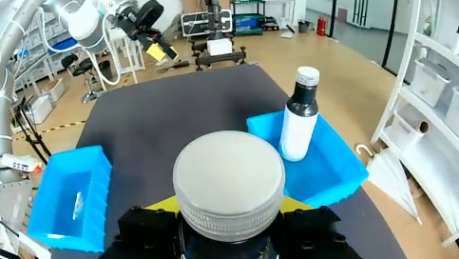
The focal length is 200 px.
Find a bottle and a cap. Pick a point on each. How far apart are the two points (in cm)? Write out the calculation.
Bottle: at (301, 106), depth ≈ 34.3 cm
Cap: at (308, 75), depth ≈ 31.2 cm
Offset across the image ≈ 4.8 cm
Depth offset = 34.3 - 31.2 = 3.1 cm
Total distance = √(offset across the image² + depth offset²) = √(4.8² + 3.1²) = 5.7 cm
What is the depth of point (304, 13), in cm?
440.7
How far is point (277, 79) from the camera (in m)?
2.327
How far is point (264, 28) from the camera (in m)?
3.995
